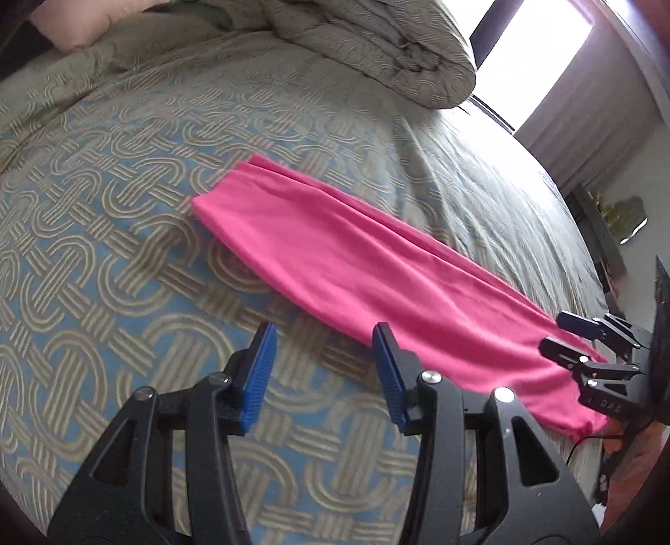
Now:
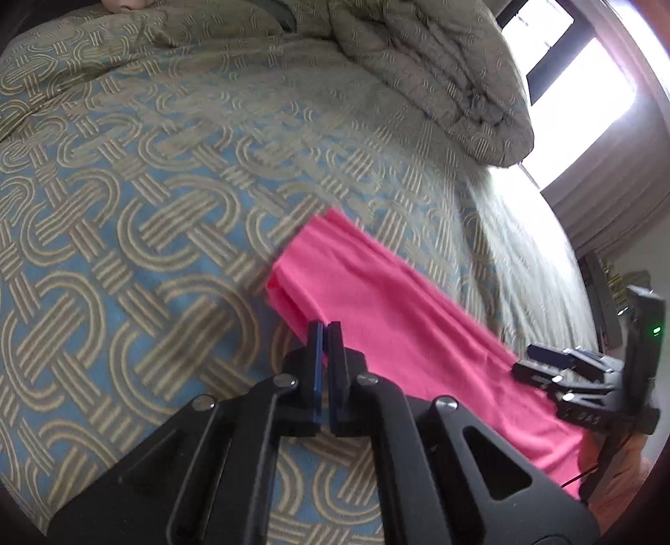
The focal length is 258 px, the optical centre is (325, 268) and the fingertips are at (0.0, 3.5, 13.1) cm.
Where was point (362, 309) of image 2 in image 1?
[281, 216]
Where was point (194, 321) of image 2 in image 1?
[154, 241]
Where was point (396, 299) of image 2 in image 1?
[310, 208]
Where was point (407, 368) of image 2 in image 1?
[327, 259]
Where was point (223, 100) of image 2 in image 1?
[170, 101]
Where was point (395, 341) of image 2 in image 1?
[312, 238]
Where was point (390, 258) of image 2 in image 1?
[306, 181]
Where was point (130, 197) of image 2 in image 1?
[108, 180]
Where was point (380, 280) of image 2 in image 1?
[296, 196]
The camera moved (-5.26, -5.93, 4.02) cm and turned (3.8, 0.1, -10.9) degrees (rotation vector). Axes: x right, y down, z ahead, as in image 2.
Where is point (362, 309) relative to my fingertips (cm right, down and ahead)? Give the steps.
Same point in image 1: (281, 216)
Lens distortion: small
Without the rotation = (281, 216) rotated by (-3.8, -0.1, 10.9) degrees = (290, 226)
Shift in y = 226 - 309 = -83 px
Pixels from centre = 226 - 268 = -42 px
Depth = (focal length * move down - pixels from centre * move ahead) / shift = (258 * (-5.93) - (-42) * 4.02) / (-83) = (-1529.94 - (-168.84)) / (-83) = -1361.1 / (-83) = 16.4 cm
Right of the camera = (x - centre x) * depth / focal length = (362 - 325) * 16.4 / 258 = 2.4 cm
Down from the camera = (y - centre y) * depth / focal length = (309 - 268) * 16.4 / 258 = 2.6 cm
Offset = (right, down, depth) - fingertips = (2.4, 2.6, 16.4) - (0.0, 3.5, 13.1) = (2.4, -0.9, 3.3) cm
If I closed now, would that point be between the fingertips? no
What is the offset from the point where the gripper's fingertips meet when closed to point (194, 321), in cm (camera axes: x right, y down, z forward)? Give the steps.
Same point in image 1: (154, 241)
Lens distortion: too large to triangulate
Depth ≈ 12.1 cm
Right of the camera ≈ -6.9 cm
Down from the camera ≈ 2.8 cm
Offset = (right, down, depth) - fingertips = (-6.9, 2.8, 12.1) - (0.0, 3.5, 13.1) = (-6.9, -0.7, -1.0) cm
If I closed now, would that point be between the fingertips? no
